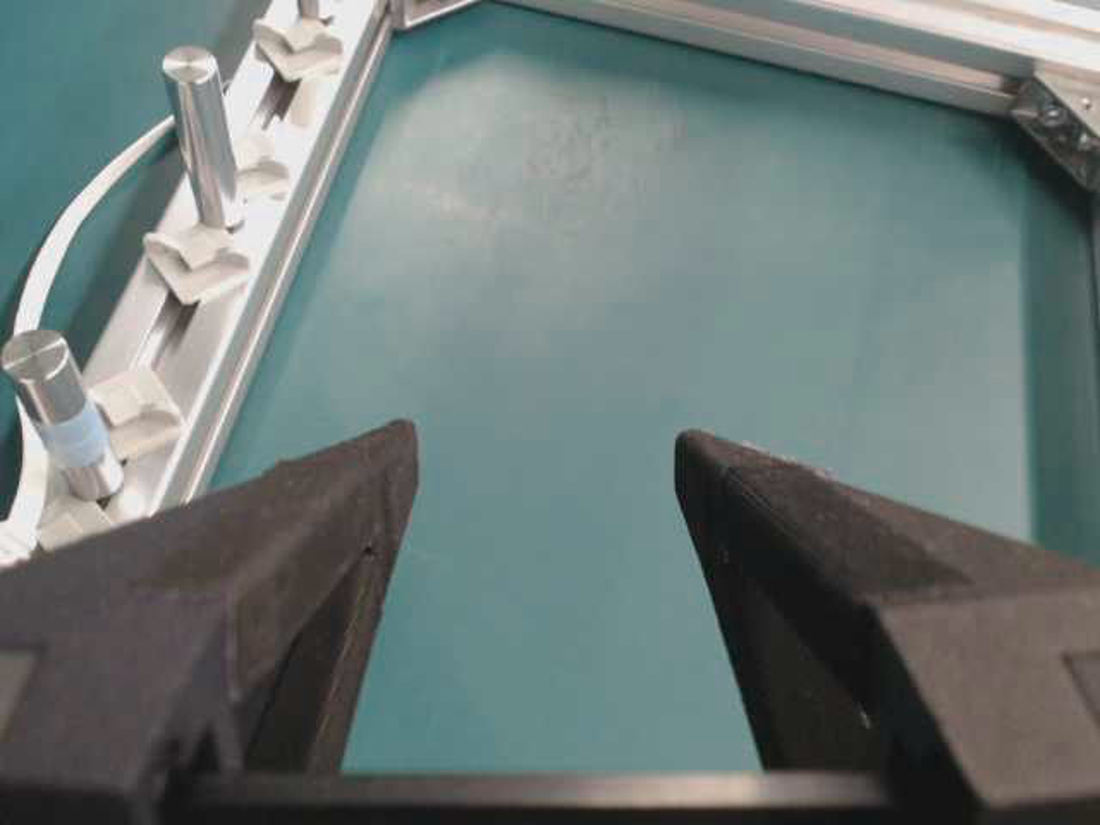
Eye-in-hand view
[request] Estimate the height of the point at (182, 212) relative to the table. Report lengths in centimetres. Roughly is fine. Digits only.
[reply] 3
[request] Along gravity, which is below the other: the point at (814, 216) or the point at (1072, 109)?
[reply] point at (814, 216)
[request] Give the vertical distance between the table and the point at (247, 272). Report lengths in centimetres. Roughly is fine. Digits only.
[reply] 3
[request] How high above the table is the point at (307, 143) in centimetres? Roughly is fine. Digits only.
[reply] 3
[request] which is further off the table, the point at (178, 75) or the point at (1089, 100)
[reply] point at (178, 75)
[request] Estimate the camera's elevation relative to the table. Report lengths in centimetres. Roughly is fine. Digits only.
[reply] 26
